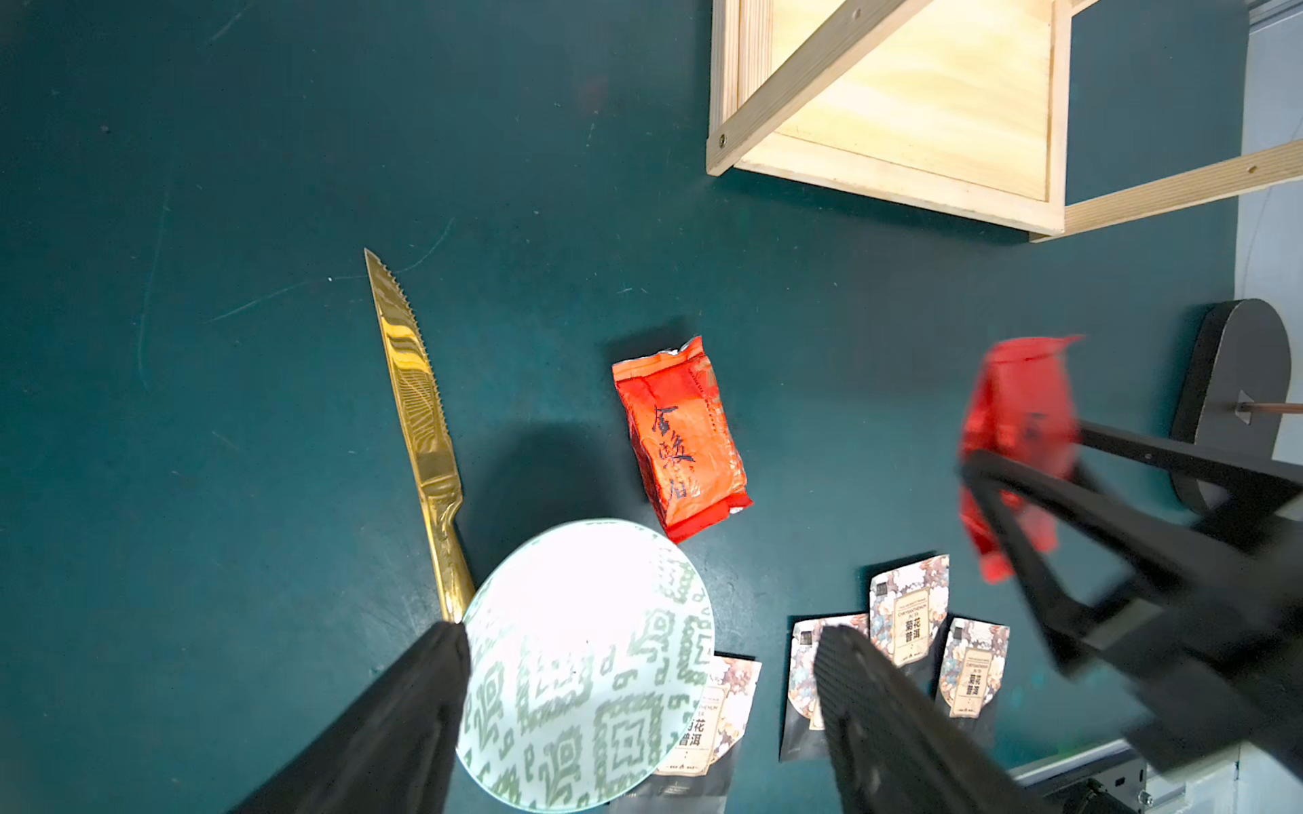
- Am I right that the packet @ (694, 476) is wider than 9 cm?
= no
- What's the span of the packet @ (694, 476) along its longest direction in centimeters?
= 9.4
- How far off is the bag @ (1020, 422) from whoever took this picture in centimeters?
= 16.7
